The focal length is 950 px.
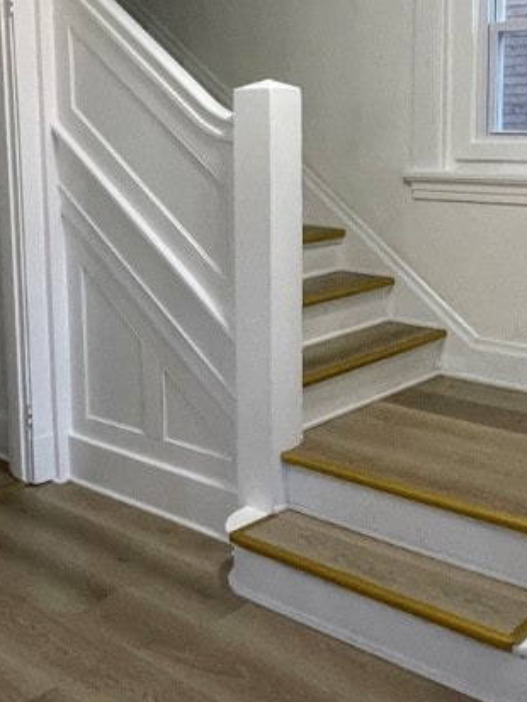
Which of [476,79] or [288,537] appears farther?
[476,79]

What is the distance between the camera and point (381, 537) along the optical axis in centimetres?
283

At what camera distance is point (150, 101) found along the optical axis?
10.3 ft

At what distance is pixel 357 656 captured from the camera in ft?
8.59

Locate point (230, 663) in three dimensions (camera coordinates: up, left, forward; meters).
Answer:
(-0.82, 0.09, 2.58)

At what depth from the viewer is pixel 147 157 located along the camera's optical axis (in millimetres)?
3211

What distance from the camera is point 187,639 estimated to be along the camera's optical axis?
8.82ft

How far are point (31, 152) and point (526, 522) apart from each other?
2.14 metres

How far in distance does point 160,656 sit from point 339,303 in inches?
58.7

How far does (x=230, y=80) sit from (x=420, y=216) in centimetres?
114

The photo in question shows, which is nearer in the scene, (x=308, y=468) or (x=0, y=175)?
(x=308, y=468)

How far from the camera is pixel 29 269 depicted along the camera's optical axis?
3509 millimetres

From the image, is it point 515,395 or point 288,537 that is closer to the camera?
point 288,537

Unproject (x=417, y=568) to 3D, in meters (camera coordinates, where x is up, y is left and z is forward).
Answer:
(-0.59, -0.42, 2.67)

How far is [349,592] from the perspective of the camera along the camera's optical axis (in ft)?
8.64

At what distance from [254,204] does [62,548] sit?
1.33m

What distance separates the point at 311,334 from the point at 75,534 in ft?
3.59

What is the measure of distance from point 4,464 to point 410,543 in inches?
74.1

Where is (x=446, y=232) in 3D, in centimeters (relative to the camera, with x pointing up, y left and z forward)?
(46, -71, 365)

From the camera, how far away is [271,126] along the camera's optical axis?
106 inches

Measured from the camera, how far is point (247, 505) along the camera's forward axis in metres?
3.07

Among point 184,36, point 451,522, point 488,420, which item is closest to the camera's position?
point 451,522

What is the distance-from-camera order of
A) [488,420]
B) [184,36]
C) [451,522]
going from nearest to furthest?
[451,522], [488,420], [184,36]
